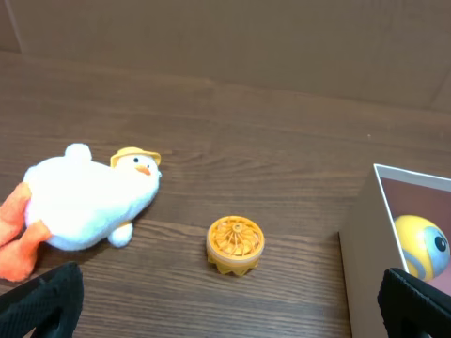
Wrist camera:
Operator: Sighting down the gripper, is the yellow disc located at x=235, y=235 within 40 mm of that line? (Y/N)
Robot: N.
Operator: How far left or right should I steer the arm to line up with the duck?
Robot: Left: 120 mm.
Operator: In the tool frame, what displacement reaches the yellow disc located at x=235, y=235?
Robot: Right: 2 mm, then down: 102 mm, then forward: 151 mm.
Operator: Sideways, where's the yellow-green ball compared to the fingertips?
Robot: Right: 160 mm.
